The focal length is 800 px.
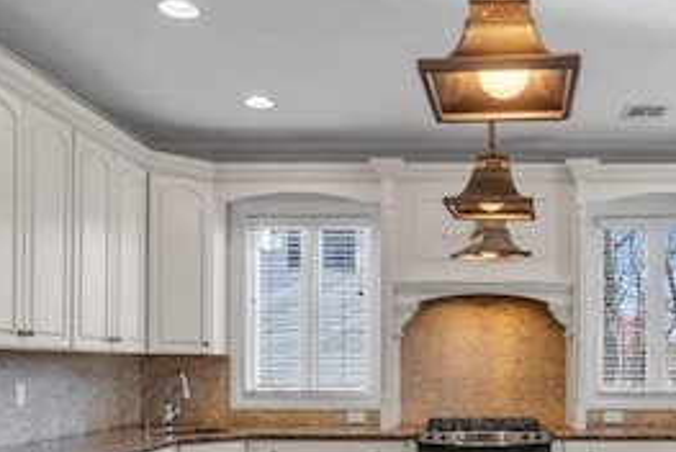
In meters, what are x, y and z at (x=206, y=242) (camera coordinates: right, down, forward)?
(-0.70, 0.12, 4.70)

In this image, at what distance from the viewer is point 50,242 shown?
3.73 metres

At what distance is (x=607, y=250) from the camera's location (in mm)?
4568

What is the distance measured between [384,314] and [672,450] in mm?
1762

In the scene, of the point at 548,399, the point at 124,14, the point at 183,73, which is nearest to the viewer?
the point at 124,14

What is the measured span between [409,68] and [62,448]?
7.71 ft

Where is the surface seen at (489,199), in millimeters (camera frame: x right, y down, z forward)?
(458, -79, 2393)

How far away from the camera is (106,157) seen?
425 centimetres

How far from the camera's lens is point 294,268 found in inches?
193

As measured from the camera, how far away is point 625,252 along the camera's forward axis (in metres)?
4.55

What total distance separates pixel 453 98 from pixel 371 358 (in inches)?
125

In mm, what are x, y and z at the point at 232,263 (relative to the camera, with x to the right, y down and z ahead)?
(-596, 241, 4939)

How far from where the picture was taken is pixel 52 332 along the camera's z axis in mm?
3687

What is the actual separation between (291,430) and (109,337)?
3.50 ft

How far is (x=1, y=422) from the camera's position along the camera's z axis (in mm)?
3788

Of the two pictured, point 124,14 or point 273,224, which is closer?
point 124,14

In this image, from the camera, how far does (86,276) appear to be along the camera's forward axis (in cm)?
399

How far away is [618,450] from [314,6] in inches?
105

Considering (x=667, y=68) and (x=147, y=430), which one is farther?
(x=147, y=430)

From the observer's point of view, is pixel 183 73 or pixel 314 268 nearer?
pixel 183 73

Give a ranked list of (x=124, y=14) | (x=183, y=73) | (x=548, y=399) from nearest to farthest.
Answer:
(x=124, y=14) → (x=183, y=73) → (x=548, y=399)

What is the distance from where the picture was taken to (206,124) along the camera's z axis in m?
4.67

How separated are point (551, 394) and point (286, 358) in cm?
161
